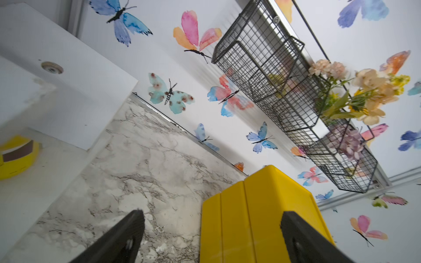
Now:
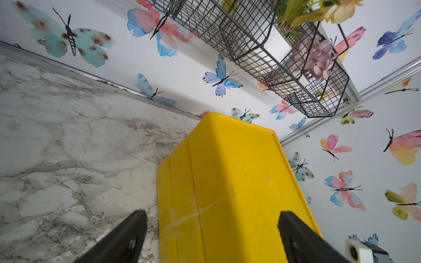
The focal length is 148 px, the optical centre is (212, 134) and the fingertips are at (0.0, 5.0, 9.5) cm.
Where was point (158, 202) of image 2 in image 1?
[200, 234]
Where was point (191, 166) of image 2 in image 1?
[246, 203]
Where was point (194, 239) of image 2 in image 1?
out of view
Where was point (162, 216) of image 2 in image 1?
[203, 247]
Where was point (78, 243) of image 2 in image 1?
[145, 246]
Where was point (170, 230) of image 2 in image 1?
[216, 259]
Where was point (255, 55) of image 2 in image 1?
[304, 132]
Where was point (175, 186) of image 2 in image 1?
[226, 219]
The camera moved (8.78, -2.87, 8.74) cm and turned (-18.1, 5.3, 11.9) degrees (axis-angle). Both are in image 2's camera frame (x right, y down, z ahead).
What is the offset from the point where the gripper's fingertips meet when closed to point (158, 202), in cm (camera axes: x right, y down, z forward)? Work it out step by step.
In image 1: (200, 234)
Lens distortion: small
Without the rotation = (200, 234) rotated by (18.1, -5.3, -11.9) degrees = (202, 178)
Shift in x = 202 - 158 = 44 px
Pixels from centre = 202 - 212 = -10 px
Depth = (focal length × move right - pixels from centre × move ahead) / shift = (148 × 8.78 - (-10) × 8.74) / 44 = (1299.44 - (-87.4)) / 44 = 1386.84 / 44 = 31.5 cm
Right of the camera ≈ -11.6 cm
Down from the camera ≈ 13.8 cm
From the fingertips = (right, down, depth) - fingertips = (-11.6, 13.8, 31.5) - (0.0, 5.0, 9.5) = (-11.6, 8.8, 22.0) cm
Between the fingers? no
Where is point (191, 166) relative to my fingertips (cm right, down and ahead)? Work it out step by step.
In image 1: (246, 203)
Lens distortion: small
Without the rotation = (246, 203) rotated by (18.1, -5.3, -11.9) degrees = (237, 145)
Shift in x = 237 - 191 = 46 px
Pixels from centre = 237 - 212 = 25 px
Depth = (focal length × move right - pixels from centre × move ahead) / shift = (148 × 8.78 - 25 × 8.74) / 46 = (1299.44 - 218.5) / 46 = 1080.94 / 46 = 23.5 cm
Right of the camera ≈ -3.4 cm
Down from the camera ≈ 4.8 cm
From the fingertips = (right, down, depth) - fingertips = (-3.4, 4.8, 23.5) - (0.0, 5.0, 9.5) = (-3.4, -0.2, 14.0) cm
Between the fingers? no
